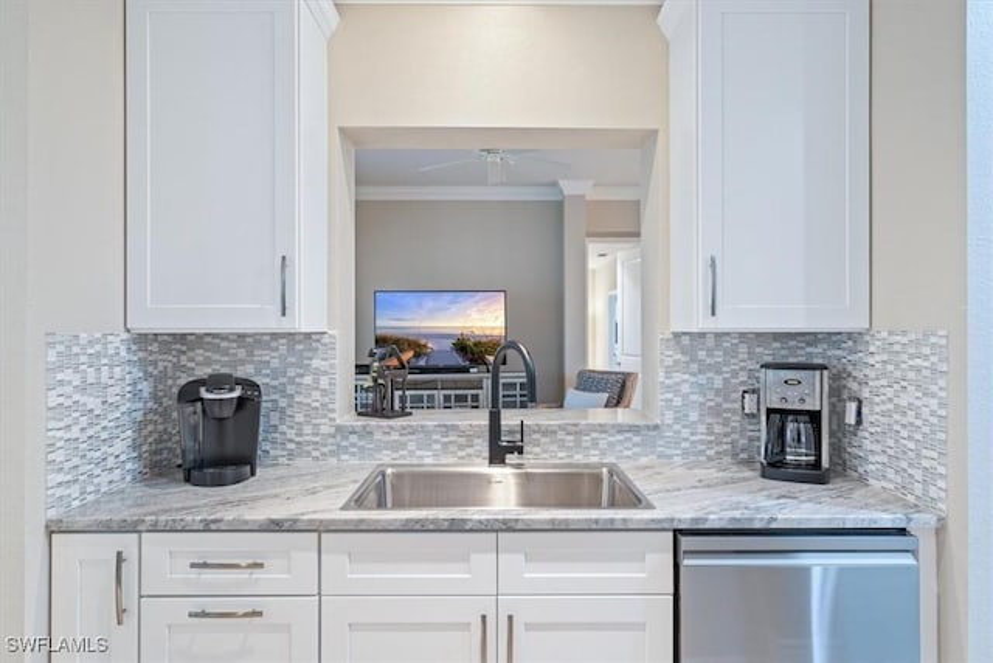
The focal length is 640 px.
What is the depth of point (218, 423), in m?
1.87
